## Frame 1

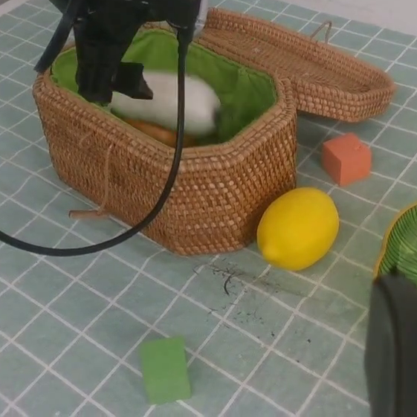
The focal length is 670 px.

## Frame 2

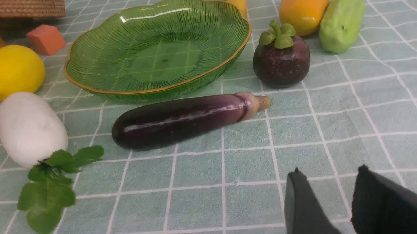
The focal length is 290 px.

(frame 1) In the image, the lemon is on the right.
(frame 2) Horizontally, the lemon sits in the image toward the left.
